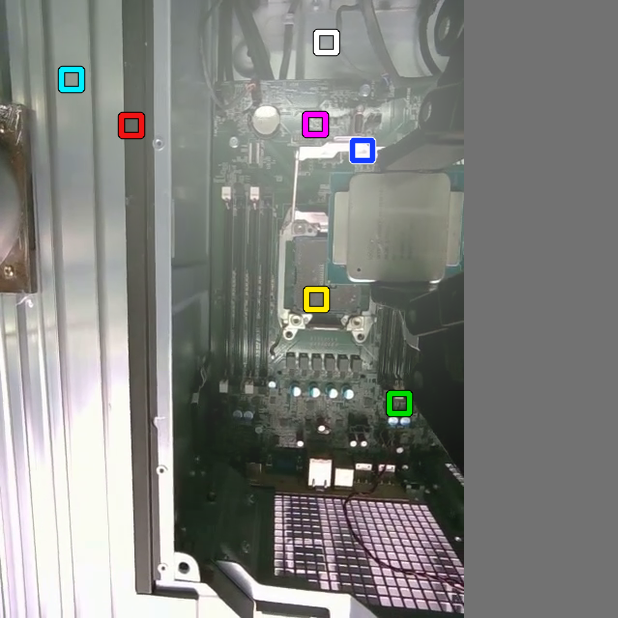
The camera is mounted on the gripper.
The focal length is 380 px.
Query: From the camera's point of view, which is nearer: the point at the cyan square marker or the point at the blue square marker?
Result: The point at the blue square marker
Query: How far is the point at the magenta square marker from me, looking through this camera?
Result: Approx. 280mm
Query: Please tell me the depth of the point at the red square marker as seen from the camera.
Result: Approx. 145mm
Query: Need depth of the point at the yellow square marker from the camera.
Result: Approx. 296mm
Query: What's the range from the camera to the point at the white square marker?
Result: Approx. 284mm
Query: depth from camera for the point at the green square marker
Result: Approx. 305mm
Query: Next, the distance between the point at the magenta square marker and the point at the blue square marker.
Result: Approx. 62mm
